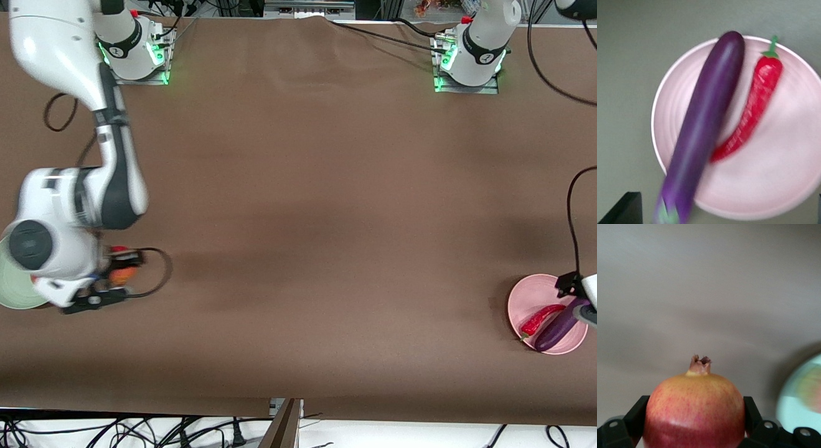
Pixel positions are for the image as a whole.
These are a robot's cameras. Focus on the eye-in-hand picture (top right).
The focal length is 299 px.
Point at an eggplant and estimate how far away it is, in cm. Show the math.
Position in the image: (700, 138)
Edges: (676, 142), (710, 154)
Size in pixels = √((710 − 676)² + (154 − 142)²) = 36 px
True size ≈ 3.8 cm
Depth = focal length × true size ÷ size in pixels = 299 × 3.8 ÷ 36 = 31.6 cm
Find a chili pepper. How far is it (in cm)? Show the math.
Position in the image: (754, 110)
Edges: (727, 155), (777, 54)
Size in pixels = √((777 − 727)² + (155 − 54)²) = 113 px
True size ≈ 12.4 cm
Depth = focal length × true size ÷ size in pixels = 299 × 12.4 ÷ 113 = 32.8 cm
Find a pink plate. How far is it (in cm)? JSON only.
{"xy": [793, 152], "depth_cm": 33.4}
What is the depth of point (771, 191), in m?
0.337
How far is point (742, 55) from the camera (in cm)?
30.7
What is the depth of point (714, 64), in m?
0.300
